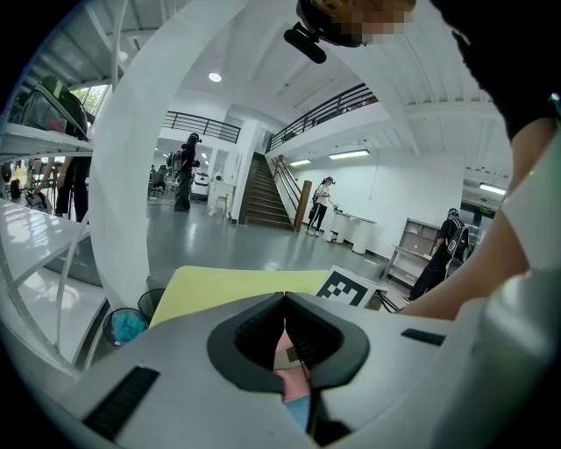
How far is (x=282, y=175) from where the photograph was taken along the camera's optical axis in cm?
435.6

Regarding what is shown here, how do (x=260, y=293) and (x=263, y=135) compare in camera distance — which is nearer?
(x=260, y=293)

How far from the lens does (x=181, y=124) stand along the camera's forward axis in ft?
13.410

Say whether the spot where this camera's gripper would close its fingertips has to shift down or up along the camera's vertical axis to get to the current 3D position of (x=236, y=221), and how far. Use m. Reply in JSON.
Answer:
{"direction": "up", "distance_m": 0.152}

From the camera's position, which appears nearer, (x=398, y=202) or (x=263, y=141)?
(x=398, y=202)

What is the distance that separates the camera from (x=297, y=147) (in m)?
3.627

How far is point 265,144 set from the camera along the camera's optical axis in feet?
20.970

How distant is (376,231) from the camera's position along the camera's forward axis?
105.86 inches

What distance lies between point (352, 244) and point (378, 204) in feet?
3.827

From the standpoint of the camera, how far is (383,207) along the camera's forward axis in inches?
101.17

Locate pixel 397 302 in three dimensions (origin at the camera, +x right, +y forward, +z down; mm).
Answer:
(1656, 1408, 1107)

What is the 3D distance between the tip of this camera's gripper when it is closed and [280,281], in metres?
0.345

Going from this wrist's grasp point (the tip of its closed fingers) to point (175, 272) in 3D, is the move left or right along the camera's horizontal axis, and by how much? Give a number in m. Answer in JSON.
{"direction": "left", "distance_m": 0.318}

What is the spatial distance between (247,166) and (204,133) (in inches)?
178.41

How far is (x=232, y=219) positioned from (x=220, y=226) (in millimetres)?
352

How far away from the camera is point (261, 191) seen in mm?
3646

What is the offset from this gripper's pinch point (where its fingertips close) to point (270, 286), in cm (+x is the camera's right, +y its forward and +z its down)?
(-4.7, 27.9, 13.1)

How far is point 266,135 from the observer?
250.41 inches

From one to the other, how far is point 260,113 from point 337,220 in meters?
6.569

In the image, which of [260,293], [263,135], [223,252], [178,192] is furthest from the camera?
[263,135]

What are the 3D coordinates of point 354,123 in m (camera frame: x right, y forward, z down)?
(1.339, 1.940, -1.943)

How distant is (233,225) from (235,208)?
1.106 feet

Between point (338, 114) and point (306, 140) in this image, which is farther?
point (306, 140)

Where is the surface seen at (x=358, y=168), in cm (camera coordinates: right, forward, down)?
(200.2, 311.4, -154.8)

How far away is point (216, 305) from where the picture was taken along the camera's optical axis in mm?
262

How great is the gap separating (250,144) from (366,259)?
125.70 inches

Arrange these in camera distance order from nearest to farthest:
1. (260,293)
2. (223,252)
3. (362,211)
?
(260,293) → (223,252) → (362,211)
